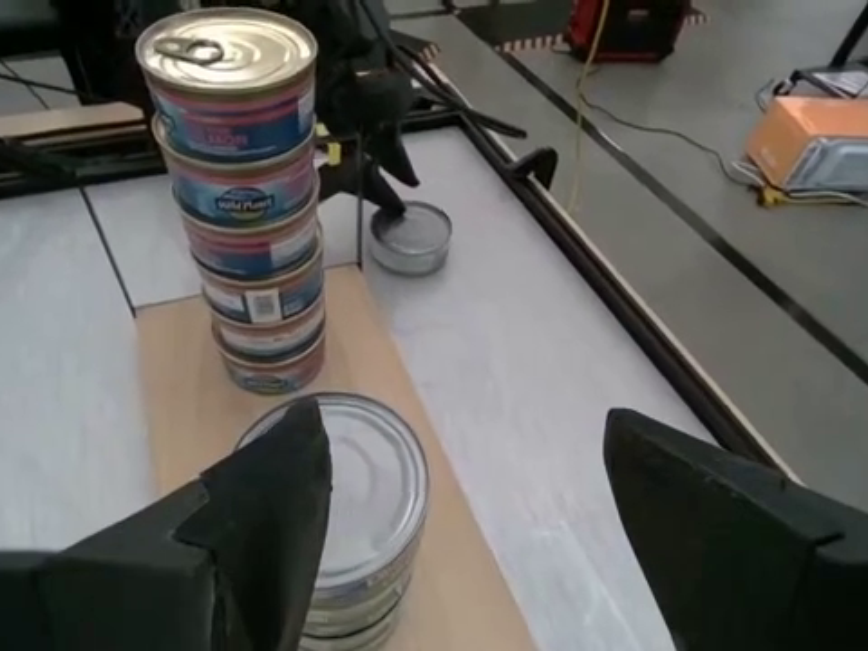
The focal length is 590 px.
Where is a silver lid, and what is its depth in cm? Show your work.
Location: (217, 51)
Opposite edges: (136, 50), (315, 50)
Apparent size = 315 - 136 = 179 px
Physical size ≈ 8.8 cm
Distance = focal length · physical size / apparent size = 590 · 8.8 / 179 = 29.0 cm
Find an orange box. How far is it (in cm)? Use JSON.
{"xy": [829, 143], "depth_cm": 214.6}
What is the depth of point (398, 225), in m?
0.613
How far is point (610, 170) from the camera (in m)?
2.340
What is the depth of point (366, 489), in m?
0.245
